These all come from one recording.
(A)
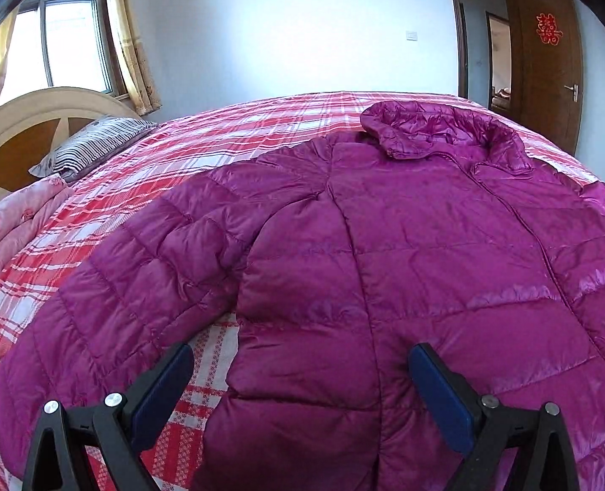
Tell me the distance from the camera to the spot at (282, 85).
Approximately 1800 mm.

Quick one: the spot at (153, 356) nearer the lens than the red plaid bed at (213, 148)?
yes

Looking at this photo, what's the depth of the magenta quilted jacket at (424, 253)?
Estimated at 141 mm.

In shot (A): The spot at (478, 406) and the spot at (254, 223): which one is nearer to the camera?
That's the spot at (478, 406).

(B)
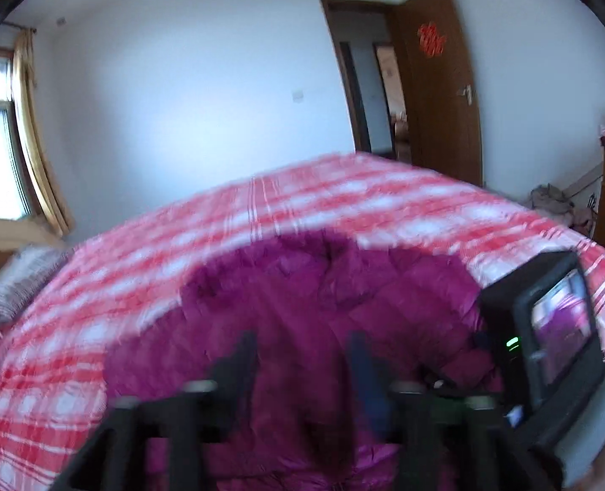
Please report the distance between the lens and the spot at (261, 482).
It's roughly 125 mm from the lens.

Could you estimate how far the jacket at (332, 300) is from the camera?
287 mm or so.

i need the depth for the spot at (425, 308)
Approximately 236 mm.

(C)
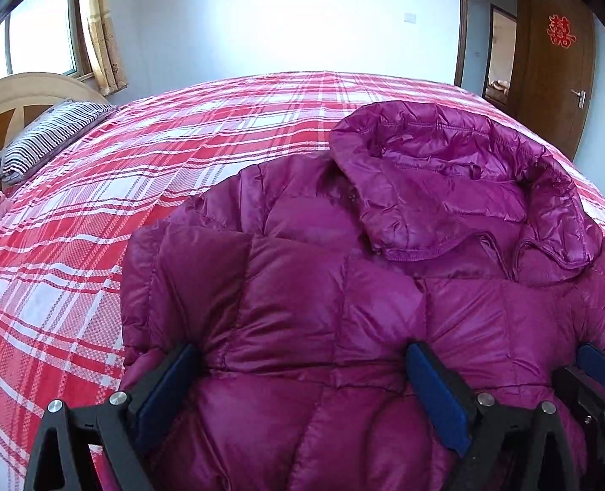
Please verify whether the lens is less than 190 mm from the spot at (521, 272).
yes

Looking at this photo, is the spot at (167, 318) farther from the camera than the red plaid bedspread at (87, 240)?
no

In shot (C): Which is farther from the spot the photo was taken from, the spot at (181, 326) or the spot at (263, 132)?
The spot at (263, 132), by depth.

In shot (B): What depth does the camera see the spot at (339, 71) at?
About 1937 mm.

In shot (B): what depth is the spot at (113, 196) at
1764 mm.

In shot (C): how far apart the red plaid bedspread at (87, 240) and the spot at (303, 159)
Straight line: 218 mm.

